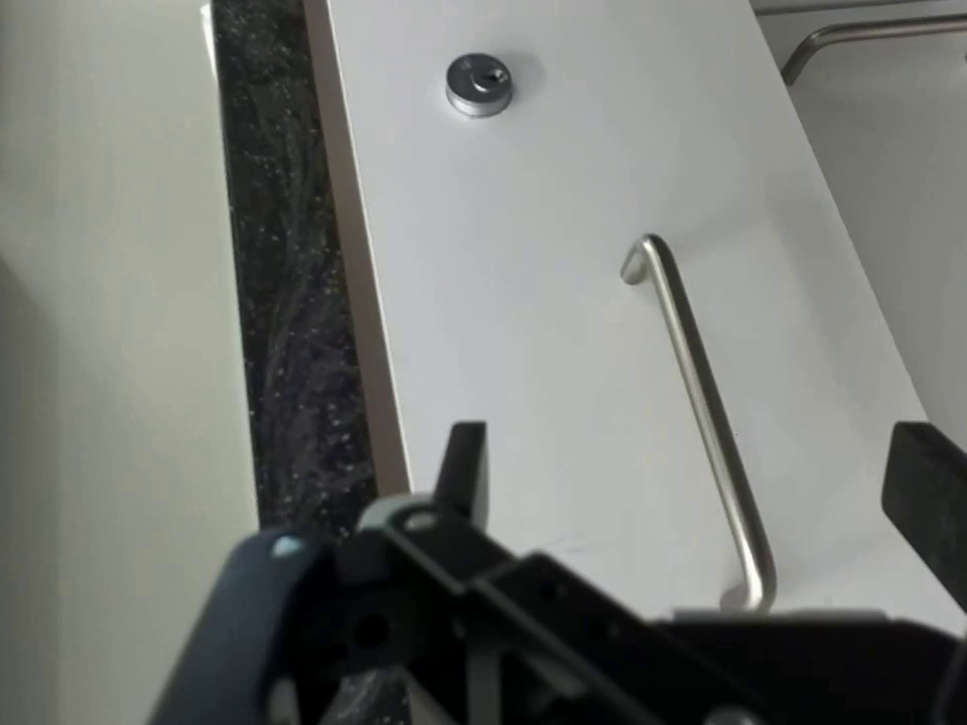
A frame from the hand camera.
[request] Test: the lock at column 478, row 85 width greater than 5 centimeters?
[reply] no
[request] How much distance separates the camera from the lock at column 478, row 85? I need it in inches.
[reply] 9.7 inches
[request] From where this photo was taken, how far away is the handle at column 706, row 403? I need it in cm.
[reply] 18.6 centimeters
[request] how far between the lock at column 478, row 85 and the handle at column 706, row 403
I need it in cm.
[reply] 13.5 centimeters
